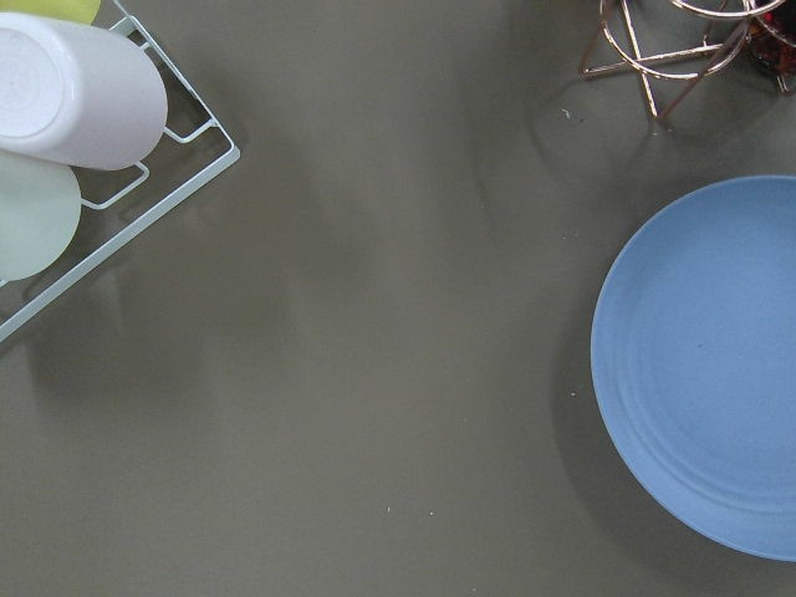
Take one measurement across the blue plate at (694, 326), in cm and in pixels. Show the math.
Physical size ≈ 20.1 cm
Edge pixels: (693, 193), (693, 527)
Apparent size = 527 - 193 = 334 px
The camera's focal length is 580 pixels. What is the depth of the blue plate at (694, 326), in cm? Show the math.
Depth = focal length · physical size / apparent size = 580 · 20.1 / 334 = 34.9 cm
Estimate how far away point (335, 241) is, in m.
0.39
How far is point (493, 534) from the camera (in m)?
0.36
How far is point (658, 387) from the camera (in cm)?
36.2
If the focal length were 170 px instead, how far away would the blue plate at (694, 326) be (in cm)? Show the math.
Depth = focal length · physical size / apparent size = 170 · 20.1 / 334 = 10.2 cm
